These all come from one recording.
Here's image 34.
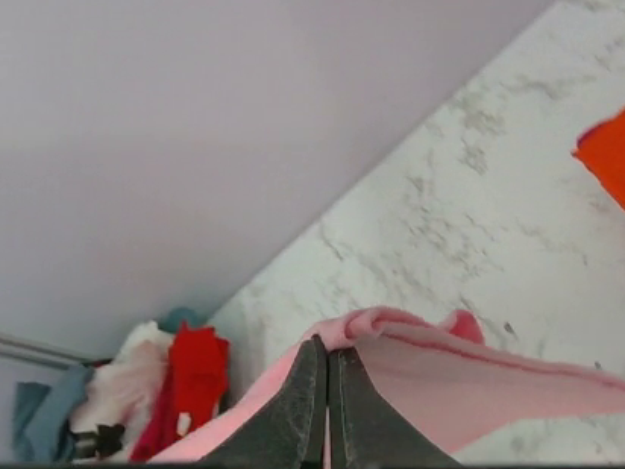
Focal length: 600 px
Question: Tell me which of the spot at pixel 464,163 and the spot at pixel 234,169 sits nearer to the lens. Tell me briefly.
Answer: I'd say the spot at pixel 464,163.

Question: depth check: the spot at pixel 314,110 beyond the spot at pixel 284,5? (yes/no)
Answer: Yes.

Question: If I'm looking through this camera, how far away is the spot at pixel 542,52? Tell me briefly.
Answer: I'd estimate 644 mm.

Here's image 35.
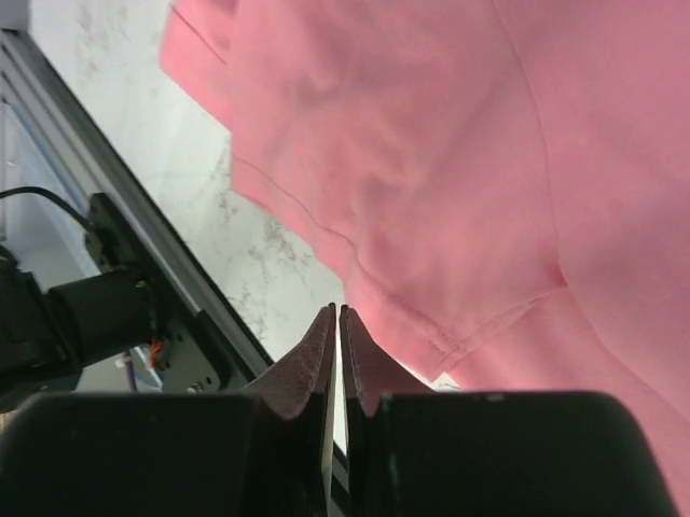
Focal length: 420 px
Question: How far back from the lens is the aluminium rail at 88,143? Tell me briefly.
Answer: Looks like 357 mm.

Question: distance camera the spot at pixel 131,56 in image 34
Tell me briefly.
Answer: Estimated at 652 mm.

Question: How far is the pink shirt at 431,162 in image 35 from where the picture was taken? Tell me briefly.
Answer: That's 168 mm.

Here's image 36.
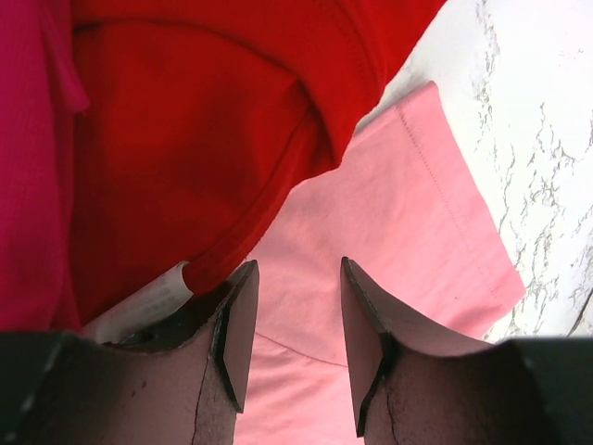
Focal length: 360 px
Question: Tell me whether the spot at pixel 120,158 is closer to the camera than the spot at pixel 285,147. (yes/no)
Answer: Yes.

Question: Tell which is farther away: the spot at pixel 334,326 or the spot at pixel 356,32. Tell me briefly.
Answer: My answer is the spot at pixel 334,326.

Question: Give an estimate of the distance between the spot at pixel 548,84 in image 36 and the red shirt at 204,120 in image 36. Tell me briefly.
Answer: 235 mm or so.

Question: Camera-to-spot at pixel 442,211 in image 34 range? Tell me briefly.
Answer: Looks like 675 mm.

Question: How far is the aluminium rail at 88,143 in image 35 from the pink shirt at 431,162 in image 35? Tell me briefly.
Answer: 321 mm or so.

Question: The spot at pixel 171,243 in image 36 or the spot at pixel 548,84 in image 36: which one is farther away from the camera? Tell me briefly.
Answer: The spot at pixel 548,84 in image 36 is further.

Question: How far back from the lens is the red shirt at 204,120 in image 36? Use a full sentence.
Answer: The camera is 82 mm from the red shirt at 204,120 in image 36.

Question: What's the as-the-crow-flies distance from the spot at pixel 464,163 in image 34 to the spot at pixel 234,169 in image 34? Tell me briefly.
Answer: Roughly 297 mm.

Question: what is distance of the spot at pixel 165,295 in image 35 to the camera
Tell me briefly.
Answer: 315 mm or so.

